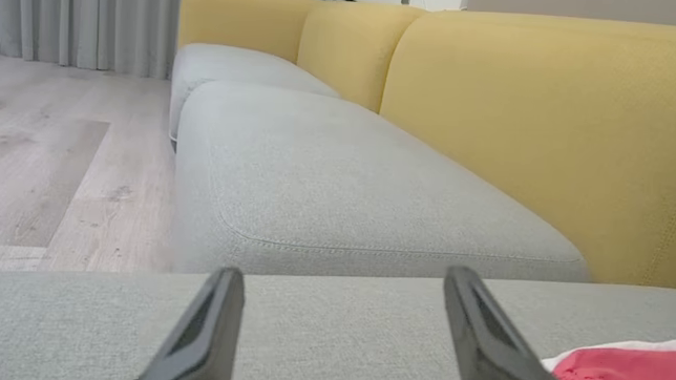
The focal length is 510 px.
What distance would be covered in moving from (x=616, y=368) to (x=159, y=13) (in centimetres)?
359.7

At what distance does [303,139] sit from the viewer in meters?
0.93

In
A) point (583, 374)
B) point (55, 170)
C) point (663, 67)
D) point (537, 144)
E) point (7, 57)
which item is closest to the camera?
point (583, 374)

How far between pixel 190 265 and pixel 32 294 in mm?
312

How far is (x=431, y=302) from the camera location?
413 millimetres

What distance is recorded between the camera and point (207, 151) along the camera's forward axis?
874mm

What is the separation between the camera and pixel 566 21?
40.96 inches

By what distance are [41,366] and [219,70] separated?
5.433 ft

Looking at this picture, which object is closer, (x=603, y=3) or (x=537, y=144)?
(x=537, y=144)

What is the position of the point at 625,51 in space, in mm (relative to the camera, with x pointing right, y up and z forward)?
(457, 219, 829)

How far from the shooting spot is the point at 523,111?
40.03 inches

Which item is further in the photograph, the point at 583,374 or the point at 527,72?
the point at 527,72

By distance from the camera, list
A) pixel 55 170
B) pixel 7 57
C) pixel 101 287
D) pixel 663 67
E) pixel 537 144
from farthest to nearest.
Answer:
pixel 7 57 > pixel 55 170 > pixel 537 144 > pixel 663 67 > pixel 101 287

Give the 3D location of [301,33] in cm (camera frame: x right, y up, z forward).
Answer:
(-18.3, 80.4, 274.6)

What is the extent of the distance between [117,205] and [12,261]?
0.39 metres

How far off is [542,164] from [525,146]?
0.207ft

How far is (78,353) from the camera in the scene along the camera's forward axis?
0.886 feet

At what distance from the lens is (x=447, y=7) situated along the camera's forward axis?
6.594 feet

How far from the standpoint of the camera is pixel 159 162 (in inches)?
71.04

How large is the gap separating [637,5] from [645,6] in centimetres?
2.5

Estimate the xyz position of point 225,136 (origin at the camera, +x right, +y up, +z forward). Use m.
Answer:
(-0.197, 0.091, 0.918)

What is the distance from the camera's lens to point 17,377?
0.802 ft

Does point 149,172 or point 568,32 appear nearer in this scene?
point 568,32
